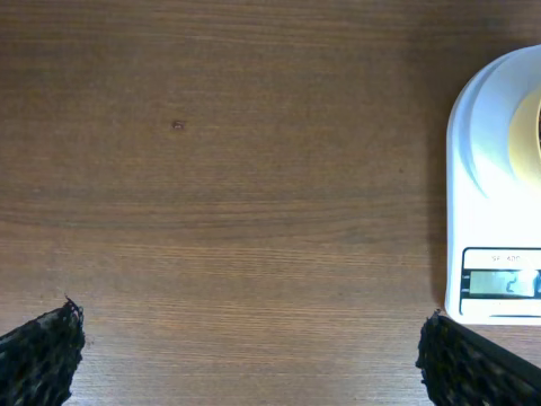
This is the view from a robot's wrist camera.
- How far left or right should I steer the arm to line up with the scale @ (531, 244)? I need it in cm. Tell me briefly.
- Approximately 21.5 cm to the right.
- Distance from the jaw tips to the scale along the approach axis? I need it in cm. Tell me briefly.
- Estimated 17.2 cm.
